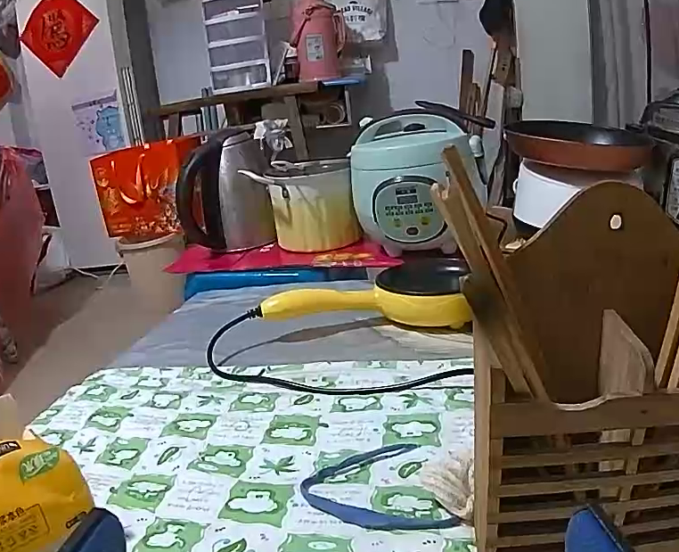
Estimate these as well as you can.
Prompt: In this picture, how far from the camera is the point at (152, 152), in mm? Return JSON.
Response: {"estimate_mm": 1861}

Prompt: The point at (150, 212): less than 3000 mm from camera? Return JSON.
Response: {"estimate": true}

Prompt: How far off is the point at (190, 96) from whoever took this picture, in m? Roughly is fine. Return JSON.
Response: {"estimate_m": 2.44}

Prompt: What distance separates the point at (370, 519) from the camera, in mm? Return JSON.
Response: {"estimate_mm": 305}

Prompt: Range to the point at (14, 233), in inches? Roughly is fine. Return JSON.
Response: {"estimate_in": 66}

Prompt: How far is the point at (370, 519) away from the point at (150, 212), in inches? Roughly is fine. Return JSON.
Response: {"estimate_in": 71}

